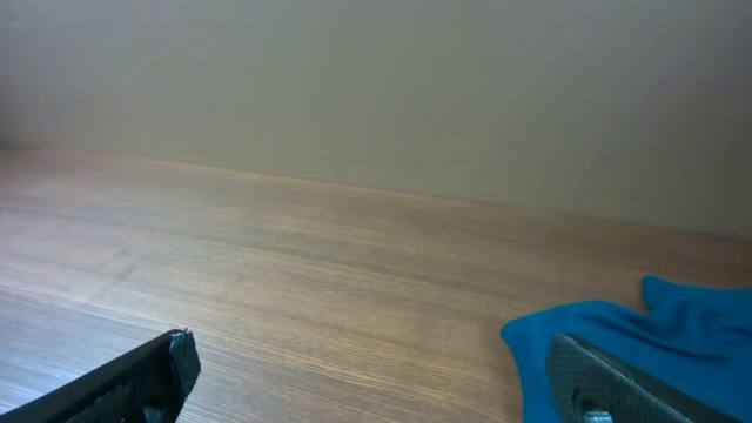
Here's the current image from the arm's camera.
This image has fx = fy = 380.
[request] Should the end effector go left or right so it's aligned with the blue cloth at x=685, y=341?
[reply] right
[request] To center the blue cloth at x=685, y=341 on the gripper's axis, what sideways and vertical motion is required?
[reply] right: 285 mm / down: 181 mm
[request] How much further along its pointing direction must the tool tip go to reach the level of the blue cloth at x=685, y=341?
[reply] 194 mm
